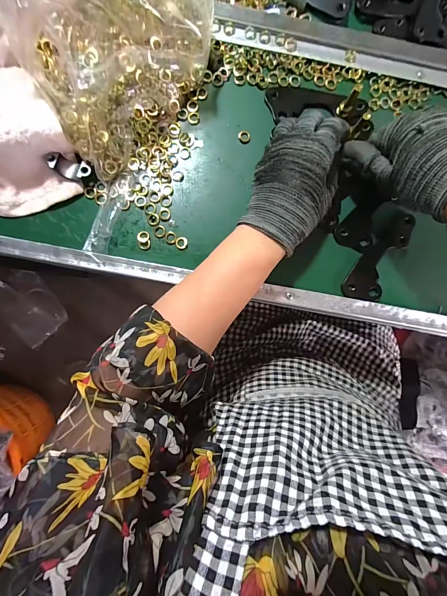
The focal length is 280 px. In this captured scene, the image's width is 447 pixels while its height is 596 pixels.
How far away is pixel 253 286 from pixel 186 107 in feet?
0.697

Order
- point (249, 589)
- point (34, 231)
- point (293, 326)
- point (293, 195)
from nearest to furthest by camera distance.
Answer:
point (249, 589) < point (293, 195) < point (34, 231) < point (293, 326)

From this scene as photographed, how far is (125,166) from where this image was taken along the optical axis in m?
0.296

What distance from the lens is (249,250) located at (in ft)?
0.829

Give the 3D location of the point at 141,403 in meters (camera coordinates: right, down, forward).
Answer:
(-0.066, 0.086, 0.230)

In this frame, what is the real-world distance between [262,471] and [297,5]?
0.458 m

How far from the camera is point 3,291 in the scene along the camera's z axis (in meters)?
1.000

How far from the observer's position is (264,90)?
31.0cm

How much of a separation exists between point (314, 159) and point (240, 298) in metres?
0.134

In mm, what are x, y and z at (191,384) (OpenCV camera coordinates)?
(-29, 77, 252)

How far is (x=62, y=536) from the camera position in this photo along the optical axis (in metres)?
0.144

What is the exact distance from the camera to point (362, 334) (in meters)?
0.494

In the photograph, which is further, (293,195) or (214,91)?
(214,91)

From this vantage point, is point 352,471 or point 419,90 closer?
point 352,471

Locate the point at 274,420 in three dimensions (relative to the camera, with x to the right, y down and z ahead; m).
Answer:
(0.045, 0.110, 0.254)

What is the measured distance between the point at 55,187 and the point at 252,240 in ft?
0.703

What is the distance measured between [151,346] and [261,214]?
152mm

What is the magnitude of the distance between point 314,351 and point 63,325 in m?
0.890

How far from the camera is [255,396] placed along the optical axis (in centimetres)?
34.4

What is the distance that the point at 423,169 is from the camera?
22.6 cm

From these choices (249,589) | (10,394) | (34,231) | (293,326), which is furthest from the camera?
(10,394)

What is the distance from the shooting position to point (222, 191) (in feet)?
1.013
